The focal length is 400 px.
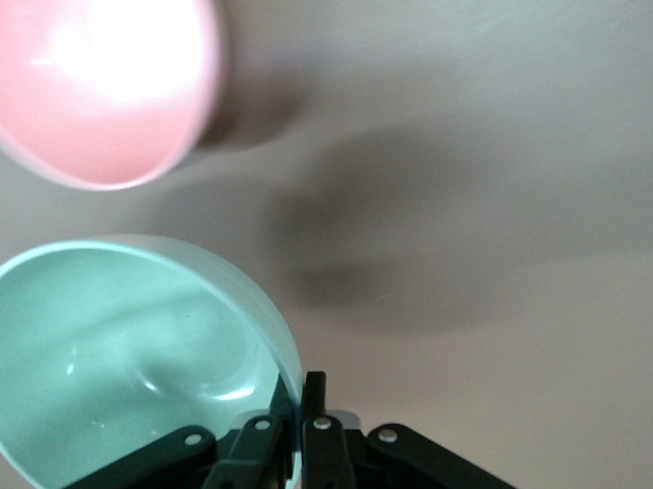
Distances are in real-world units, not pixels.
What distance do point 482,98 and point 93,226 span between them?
0.883 feet

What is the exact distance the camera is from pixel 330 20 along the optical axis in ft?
0.656

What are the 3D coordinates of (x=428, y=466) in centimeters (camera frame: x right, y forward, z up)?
(2.4, 9.5, -5.4)

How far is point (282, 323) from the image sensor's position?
0.160m

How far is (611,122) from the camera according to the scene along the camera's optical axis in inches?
7.74

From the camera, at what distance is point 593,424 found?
279 millimetres

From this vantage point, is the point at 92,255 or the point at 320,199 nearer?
the point at 92,255

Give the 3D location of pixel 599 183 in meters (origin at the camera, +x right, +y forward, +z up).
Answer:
(0.145, 0.210, 0.033)

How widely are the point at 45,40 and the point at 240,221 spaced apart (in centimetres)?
14.4

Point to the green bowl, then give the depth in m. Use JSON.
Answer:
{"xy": [134, 357], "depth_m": 0.195}

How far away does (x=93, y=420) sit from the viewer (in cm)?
18.4

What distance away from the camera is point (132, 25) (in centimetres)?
21.6

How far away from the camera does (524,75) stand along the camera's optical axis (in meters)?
0.195

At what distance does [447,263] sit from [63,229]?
0.899 feet

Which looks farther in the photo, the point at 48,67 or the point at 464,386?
the point at 464,386

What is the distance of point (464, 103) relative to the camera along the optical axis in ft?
0.672

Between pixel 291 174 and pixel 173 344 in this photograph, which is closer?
pixel 173 344

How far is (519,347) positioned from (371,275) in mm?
111
